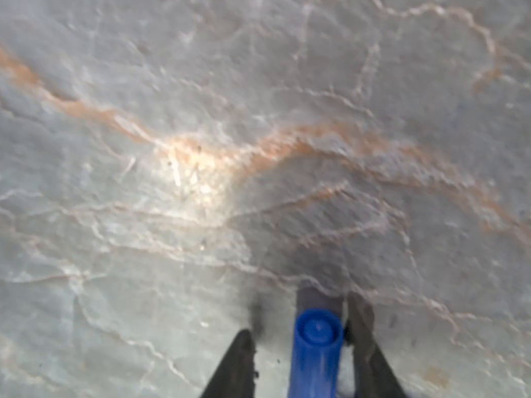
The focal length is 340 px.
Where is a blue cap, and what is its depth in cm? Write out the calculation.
Position in the image: (318, 331)
Edge pixels: (290, 376), (336, 381)
Size in the image = sqrt((336 - 290)**2 + (381 - 376)**2) = 46 px
True size ~ 1.2 cm
Distance from the camera = focal length * true size / size in the image = 340 * 1.2 / 46 = 8.9 cm
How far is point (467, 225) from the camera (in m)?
0.084
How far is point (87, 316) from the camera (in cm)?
10.0
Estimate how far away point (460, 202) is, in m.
0.081
